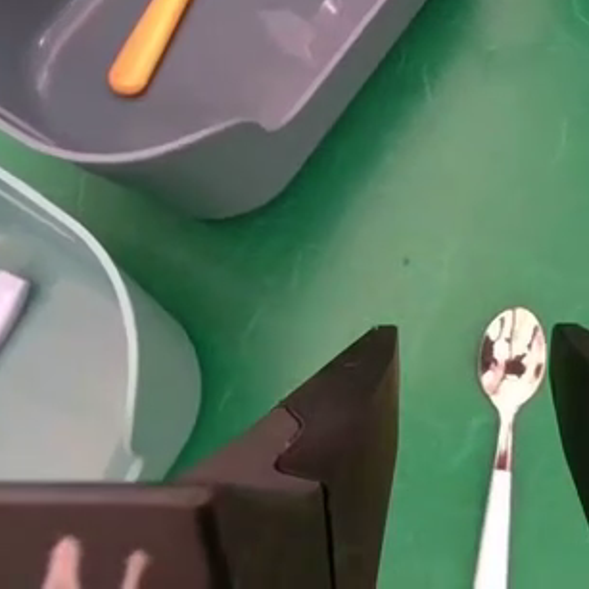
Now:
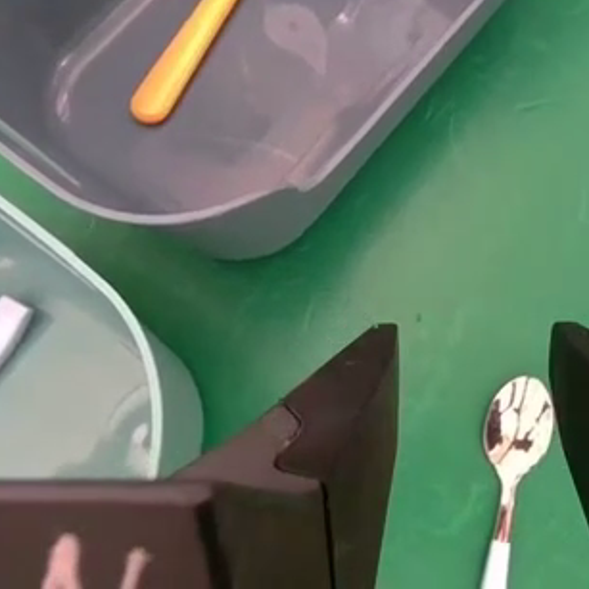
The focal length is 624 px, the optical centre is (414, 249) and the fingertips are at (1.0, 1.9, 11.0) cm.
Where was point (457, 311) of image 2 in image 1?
[445, 252]
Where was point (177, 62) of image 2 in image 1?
[152, 32]
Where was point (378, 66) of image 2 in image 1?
[346, 20]
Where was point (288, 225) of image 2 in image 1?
[268, 181]
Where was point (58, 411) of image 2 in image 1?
[61, 381]
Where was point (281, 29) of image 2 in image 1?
out of view
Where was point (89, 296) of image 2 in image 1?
[82, 263]
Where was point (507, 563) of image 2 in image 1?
[508, 495]
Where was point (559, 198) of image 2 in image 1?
[538, 133]
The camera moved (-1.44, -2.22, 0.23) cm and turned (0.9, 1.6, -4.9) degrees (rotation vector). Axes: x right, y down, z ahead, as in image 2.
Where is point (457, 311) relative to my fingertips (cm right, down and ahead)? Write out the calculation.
In image 1: (445, 252)
Lens distortion: small
Corrected for the turn = (445, 252) rotated by (-0.9, -1.6, 4.9) degrees = (427, 264)
Shift in y = 264 − 311 = -47 px
Pixels from centre = 264 − 249 = 15 px
Depth = (focal length × move down − pixels from centre × move ahead) ÷ shift = (624 × (-2.22) − 15 × 0.23) ÷ (-47) = (-1385.28 − 3.45) ÷ (-47) = -1388.73 ÷ (-47) = 29.5 cm
Right of the camera = (x − centre x) × depth ÷ focal length = (457 − 414) × 29.5 ÷ 624 = 2.0 cm
Down from the camera = (y − centre y) × depth ÷ focal length = (311 − 249) × 29.5 ÷ 624 = 2.9 cm
From the fingertips = (right, down, depth) − fingertips = (2.0, 2.9, 29.5) − (1.0, 1.9, 11.0) = (1.0, 1.0, 18.5) cm
Between the fingers? no
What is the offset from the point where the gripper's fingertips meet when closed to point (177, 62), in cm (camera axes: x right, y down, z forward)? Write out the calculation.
In image 1: (152, 32)
Lens distortion: small
Corrected for the turn = (152, 32) rotated by (-0.9, -1.6, 4.9) degrees = (152, 18)
Shift in y = 18 − 62 = -44 px
Pixels from centre = 18 − 249 = -231 px
Depth = (focal length × move down − pixels from centre × move ahead) ÷ shift = (624 × (-2.22) − (-231) × 0.23) ÷ (-44) = (-1385.28 − (-53.13)) ÷ (-44) = -1332.15 ÷ (-44) = 30.3 cm
Right of the camera = (x − centre x) × depth ÷ focal length = (177 − 414) × 30.3 ÷ 624 = -11.5 cm
Down from the camera = (y − centre y) × depth ÷ focal length = (62 − 249) × 30.3 ÷ 624 = -9.1 cm
From the fingertips = (right, down, depth) − fingertips = (-11.5, -9.1, 30.3) − (1.0, 1.9, 11.0) = (-12.5, -11.0, 19.3) cm
Between the fingers? no
